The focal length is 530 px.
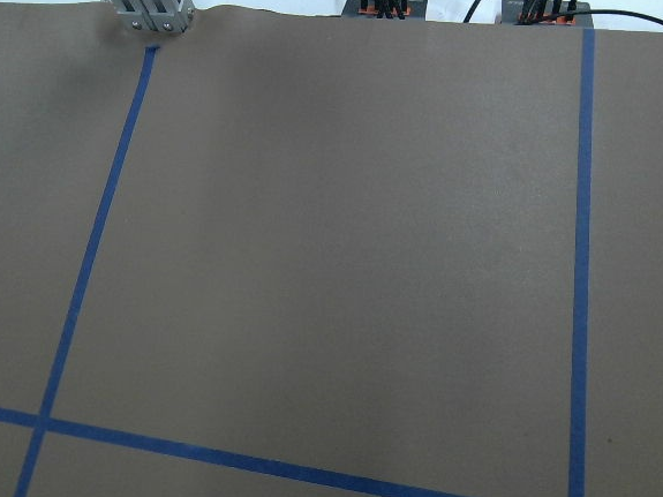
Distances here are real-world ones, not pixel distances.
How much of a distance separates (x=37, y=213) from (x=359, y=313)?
303 mm

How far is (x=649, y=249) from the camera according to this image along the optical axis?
40.8cm

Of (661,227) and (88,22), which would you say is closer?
(661,227)

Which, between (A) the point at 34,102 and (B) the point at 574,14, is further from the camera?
(B) the point at 574,14

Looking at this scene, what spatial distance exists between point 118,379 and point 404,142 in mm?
305

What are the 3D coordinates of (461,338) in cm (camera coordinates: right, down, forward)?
(9.7, 6.7, 40.1)

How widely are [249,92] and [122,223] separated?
164 millimetres

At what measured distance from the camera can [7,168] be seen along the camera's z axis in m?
0.490

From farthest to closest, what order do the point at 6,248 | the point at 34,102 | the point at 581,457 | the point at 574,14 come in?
the point at 574,14 → the point at 34,102 → the point at 6,248 → the point at 581,457

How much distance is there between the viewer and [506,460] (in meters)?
0.373

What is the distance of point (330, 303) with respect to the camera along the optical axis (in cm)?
41.9

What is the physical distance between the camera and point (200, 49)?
50.9 centimetres

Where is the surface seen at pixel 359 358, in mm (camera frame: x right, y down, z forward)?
(21, 83, 404)

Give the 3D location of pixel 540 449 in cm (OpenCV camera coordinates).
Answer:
(14.4, 13.9, 37.3)

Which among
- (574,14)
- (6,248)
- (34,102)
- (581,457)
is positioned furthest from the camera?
(574,14)

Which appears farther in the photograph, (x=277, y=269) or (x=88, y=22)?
(x=88, y=22)

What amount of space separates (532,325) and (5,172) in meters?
0.481

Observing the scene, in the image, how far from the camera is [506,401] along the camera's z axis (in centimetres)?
38.5

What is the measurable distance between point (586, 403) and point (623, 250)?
11.9 centimetres

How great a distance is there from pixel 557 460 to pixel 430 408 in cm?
9.0

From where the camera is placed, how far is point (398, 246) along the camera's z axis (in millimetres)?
428

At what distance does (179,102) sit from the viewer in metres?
0.493

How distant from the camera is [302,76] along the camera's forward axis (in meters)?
0.488
